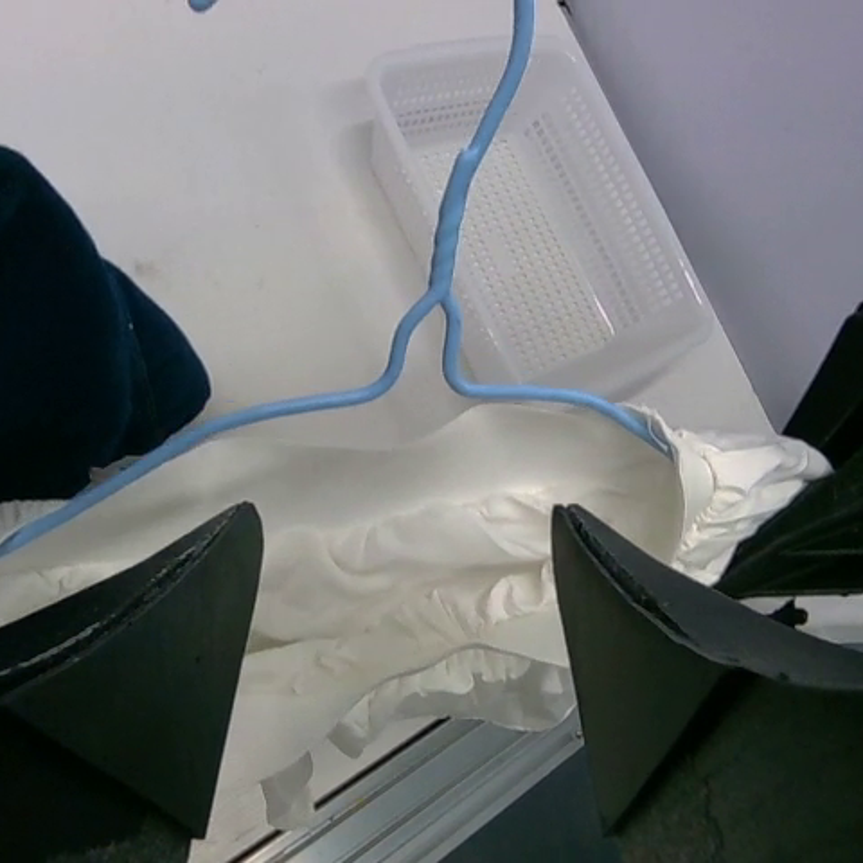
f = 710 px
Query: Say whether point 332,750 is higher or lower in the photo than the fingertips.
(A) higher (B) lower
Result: B
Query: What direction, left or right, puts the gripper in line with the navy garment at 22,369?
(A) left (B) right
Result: A
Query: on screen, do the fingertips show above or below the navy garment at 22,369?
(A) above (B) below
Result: B
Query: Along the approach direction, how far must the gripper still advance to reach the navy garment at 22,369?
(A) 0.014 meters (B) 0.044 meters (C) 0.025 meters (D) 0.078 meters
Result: D
